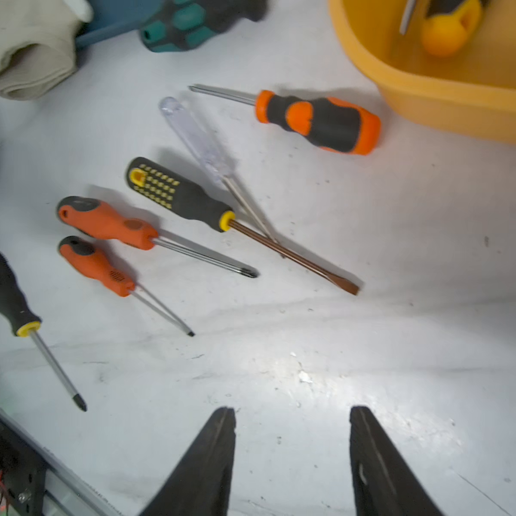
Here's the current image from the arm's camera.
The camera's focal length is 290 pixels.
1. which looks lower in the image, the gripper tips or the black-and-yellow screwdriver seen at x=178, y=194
the gripper tips
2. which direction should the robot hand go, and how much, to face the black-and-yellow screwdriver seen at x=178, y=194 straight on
left by 3.1 inches, then up by 1.4 inches
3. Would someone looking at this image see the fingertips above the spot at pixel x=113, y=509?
yes
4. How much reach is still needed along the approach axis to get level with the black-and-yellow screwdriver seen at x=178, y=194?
5.3 inches
